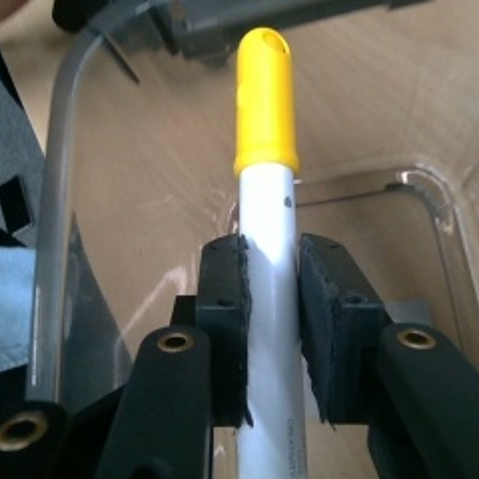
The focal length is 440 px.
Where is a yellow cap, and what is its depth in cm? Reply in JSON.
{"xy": [266, 98], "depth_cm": 10.2}
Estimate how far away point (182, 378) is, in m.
0.06
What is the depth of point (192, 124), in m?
0.27
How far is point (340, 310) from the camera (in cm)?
7.0
